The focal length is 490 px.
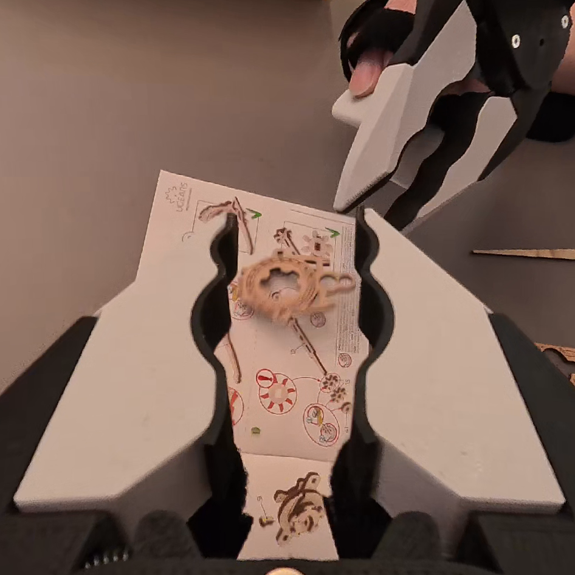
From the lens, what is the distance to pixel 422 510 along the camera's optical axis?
0.223 feet

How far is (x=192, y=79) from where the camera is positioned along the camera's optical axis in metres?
0.320

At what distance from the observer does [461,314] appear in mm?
93

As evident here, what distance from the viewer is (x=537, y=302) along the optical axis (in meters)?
0.360

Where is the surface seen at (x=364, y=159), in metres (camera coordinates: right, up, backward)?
(0.033, 0.054, -0.199)

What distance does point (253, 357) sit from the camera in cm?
27.8

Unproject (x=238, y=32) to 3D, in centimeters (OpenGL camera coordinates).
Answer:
(-3.4, 18.6, -34.3)

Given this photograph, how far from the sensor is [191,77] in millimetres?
320

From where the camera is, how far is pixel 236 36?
34.2cm

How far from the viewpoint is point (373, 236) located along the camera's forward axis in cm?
11.7

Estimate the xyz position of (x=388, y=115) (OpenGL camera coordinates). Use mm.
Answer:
(42, 72, -196)

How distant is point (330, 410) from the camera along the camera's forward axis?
283 mm
